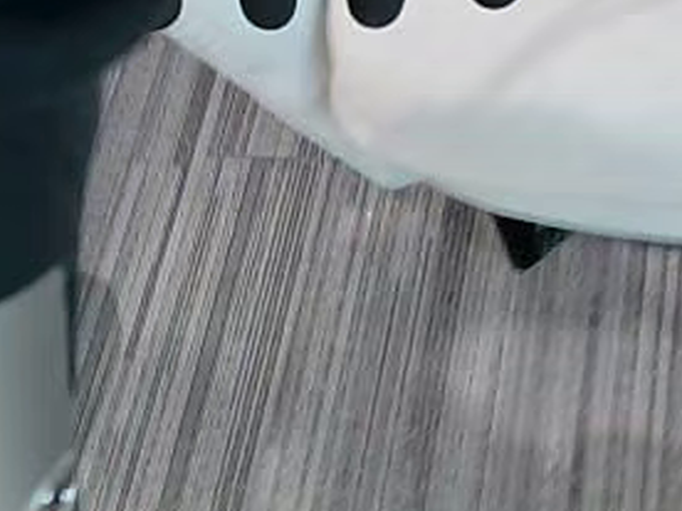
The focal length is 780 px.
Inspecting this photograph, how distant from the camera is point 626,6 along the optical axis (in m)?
0.29

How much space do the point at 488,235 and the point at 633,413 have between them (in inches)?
6.72

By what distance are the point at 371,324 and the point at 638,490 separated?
230mm

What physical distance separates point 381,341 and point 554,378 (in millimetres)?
141

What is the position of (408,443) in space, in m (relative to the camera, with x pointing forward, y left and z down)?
(0.667, -0.052, 0.150)

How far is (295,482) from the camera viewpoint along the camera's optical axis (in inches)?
27.43

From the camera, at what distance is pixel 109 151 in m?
0.89

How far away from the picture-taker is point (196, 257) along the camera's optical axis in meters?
0.80

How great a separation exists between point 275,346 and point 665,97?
0.51 meters

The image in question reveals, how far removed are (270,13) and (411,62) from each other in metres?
0.17

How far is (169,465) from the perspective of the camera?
0.75 meters

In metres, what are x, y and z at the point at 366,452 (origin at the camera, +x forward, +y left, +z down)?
(0.679, -0.019, 0.162)

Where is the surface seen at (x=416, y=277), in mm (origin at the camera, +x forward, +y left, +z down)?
(701, -64, 18)

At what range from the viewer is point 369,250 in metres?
0.73

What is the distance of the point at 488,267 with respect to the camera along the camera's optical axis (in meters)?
0.68

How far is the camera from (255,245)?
777 mm

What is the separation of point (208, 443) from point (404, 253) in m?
0.25

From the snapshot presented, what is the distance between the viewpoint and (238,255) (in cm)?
78.3
